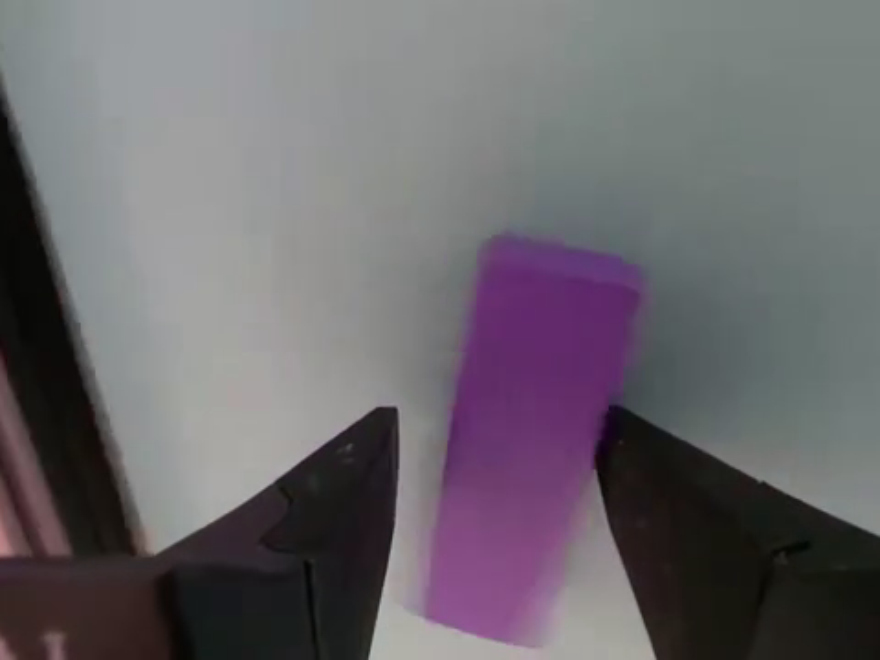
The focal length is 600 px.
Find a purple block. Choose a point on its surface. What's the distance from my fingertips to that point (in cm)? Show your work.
Where the fingertips would meet: pixel (507, 439), depth ≈ 11.0 cm
Purple block: pixel (560, 294), depth ≈ 9.0 cm
Forward = object depth - fingertip depth = 9.0 - 11.0 = -2.0 cm
Right of the fingertips ≈ 0.6 cm
Down from the fingertips ≈ -2.5 cm
Distance = √(forward² + right² + down²) = √((-2.0)² + 0.6² + (-2.5)²) = 3.3 cm
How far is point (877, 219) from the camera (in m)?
0.076
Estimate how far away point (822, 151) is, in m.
0.075
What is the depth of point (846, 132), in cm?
7.4
